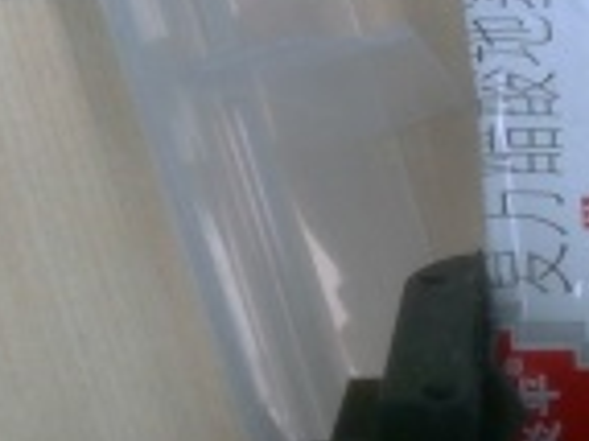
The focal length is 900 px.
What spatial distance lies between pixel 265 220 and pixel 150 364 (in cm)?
4.0

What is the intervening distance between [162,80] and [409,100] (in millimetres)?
49

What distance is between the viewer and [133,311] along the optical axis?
0.638 ft

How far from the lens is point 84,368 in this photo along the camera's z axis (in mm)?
199

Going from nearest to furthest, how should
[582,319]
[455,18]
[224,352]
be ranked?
1. [582,319]
2. [455,18]
3. [224,352]

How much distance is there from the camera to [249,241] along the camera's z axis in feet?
0.613

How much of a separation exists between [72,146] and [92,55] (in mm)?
19

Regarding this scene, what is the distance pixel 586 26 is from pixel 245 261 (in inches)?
4.44

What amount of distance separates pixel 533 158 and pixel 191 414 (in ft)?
0.414

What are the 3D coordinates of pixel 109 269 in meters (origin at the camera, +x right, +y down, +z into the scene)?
(-0.037, 0.010, 0.194)

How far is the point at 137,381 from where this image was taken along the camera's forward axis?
19.6 cm

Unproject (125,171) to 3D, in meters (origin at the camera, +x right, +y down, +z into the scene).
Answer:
(-0.032, -0.010, 0.191)

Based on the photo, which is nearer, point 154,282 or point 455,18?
point 455,18

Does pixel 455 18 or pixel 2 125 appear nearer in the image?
pixel 455 18

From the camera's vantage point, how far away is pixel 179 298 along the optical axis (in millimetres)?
192

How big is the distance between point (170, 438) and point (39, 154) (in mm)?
64

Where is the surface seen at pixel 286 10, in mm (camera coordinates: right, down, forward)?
(-1, -40, 179)

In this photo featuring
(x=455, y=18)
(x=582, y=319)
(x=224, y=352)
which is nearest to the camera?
(x=582, y=319)

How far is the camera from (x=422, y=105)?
0.574 ft

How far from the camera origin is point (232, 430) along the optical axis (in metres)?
0.193

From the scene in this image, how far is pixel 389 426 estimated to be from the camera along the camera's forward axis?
7.6cm

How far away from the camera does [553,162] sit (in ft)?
0.282
